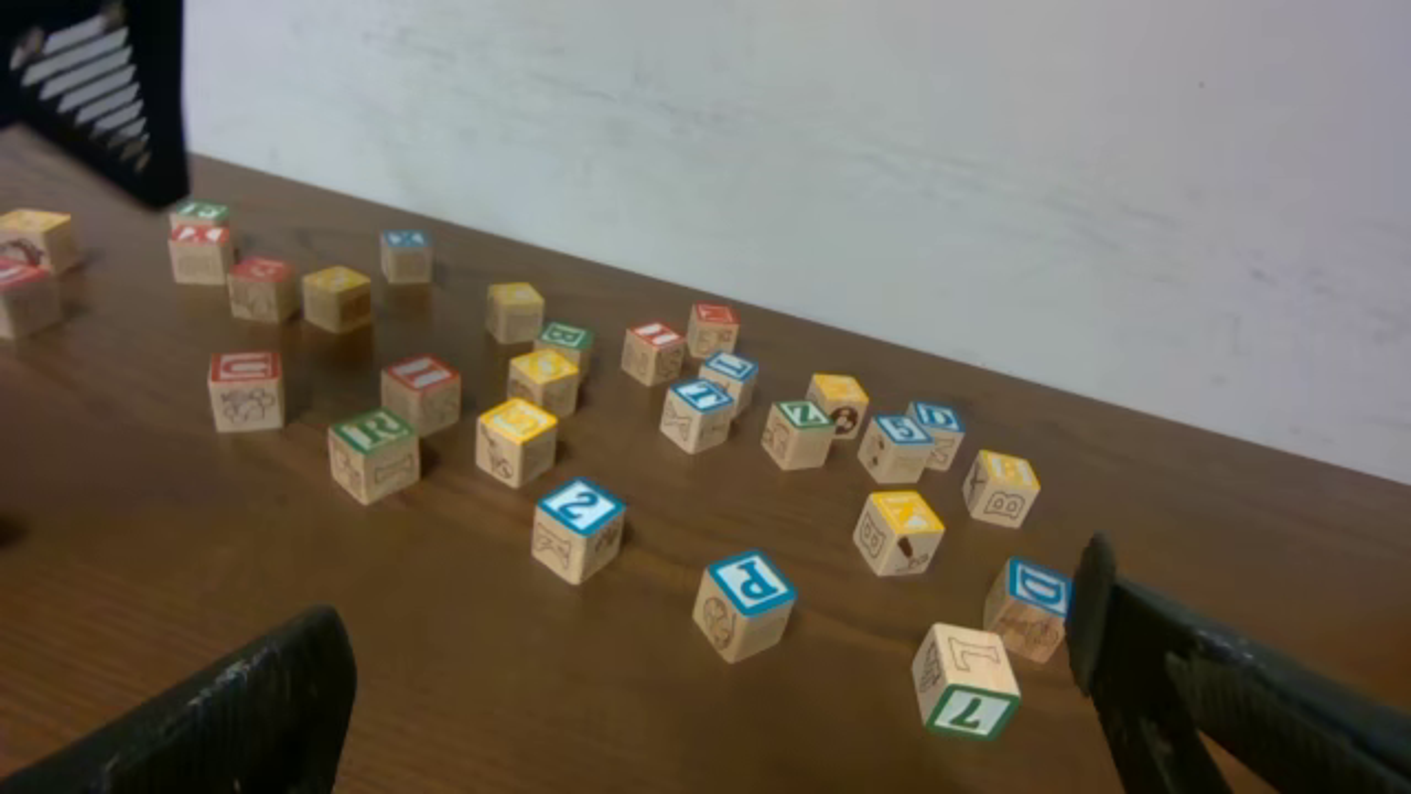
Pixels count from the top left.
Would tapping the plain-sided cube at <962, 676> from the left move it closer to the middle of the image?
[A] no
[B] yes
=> A
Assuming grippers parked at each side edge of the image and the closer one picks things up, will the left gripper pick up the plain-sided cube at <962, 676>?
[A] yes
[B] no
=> B
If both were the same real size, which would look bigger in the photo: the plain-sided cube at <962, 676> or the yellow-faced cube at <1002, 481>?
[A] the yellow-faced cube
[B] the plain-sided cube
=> B
